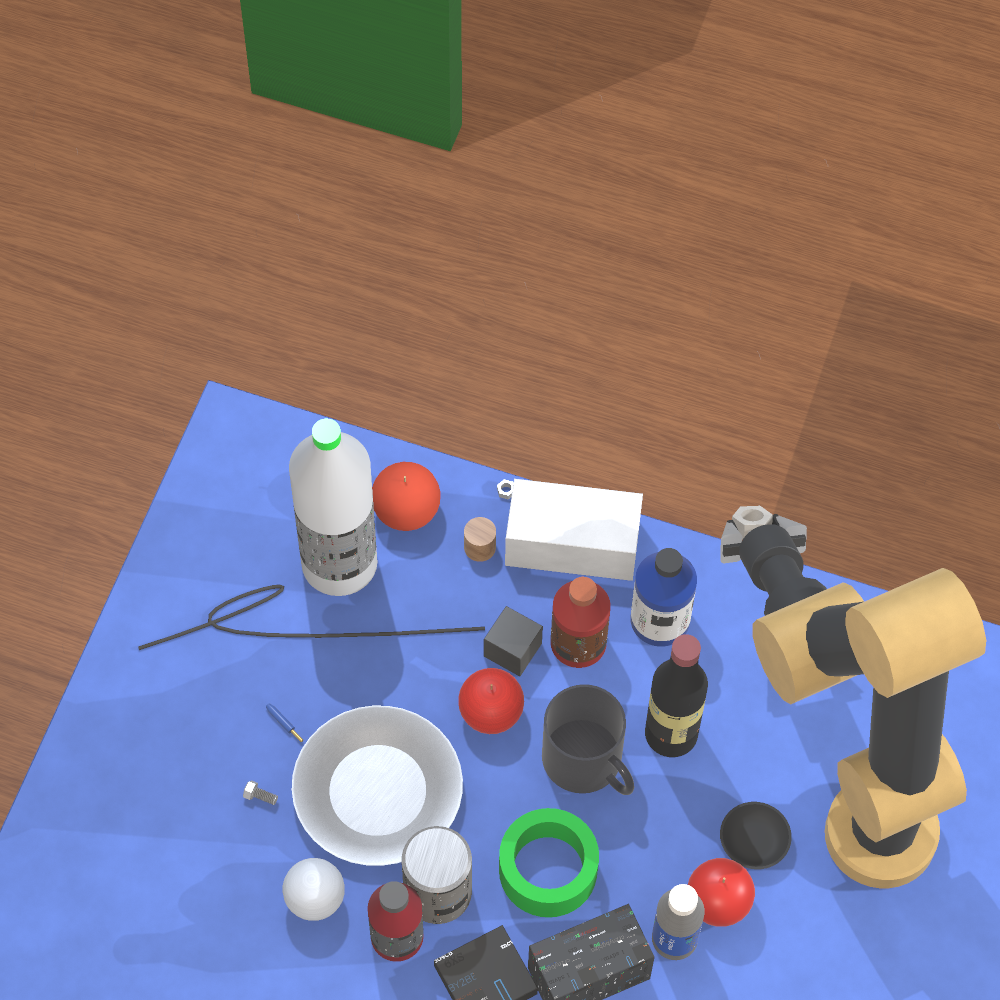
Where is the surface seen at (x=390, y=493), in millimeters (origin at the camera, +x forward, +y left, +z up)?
(3001, 125, 7)

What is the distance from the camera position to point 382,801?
2897 mm

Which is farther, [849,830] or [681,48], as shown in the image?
[681,48]

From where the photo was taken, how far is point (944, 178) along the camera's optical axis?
13.656 feet

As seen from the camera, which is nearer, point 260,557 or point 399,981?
point 399,981

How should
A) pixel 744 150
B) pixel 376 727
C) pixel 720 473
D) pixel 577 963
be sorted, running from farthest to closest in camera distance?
pixel 744 150 > pixel 720 473 > pixel 376 727 > pixel 577 963

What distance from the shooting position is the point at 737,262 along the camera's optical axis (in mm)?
4086

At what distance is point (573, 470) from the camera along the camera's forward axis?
3.912 m

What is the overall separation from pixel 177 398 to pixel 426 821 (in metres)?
1.263

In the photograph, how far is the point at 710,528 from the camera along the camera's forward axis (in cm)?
387.0

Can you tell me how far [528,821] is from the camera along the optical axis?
284.1 cm

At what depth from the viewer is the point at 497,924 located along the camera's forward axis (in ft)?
9.307

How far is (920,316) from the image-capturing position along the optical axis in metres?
4.043

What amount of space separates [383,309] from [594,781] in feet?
4.385

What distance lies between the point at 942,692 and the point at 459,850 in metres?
0.543

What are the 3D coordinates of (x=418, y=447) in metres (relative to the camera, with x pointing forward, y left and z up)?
(3.108, 0.097, 0.062)

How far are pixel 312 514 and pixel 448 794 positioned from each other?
34.5 centimetres
